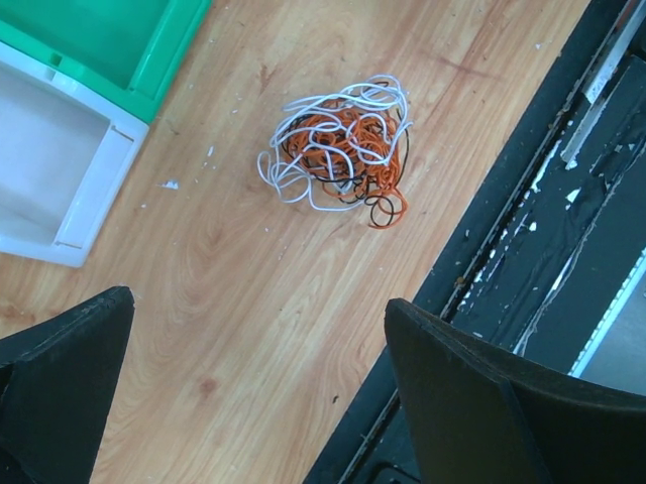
Q1. How far back from the lens is the green rectangular bin seen at (86, 35) (centimetres)?
A1. 34.3

Q2. How far back from the lens is the white rectangular bin seen at (96, 192) (centimetres)?
A2. 31.7

Q3. Q: lateral offset of the white rectangular bin seen at (96, 192) from the end effector's fingertips. Use centimetres.
A3. 12.1 left

Q4. Q: lateral offset of the green rectangular bin seen at (86, 35) from the end effector's fingertips. Use centimetres.
A4. 14.2 left

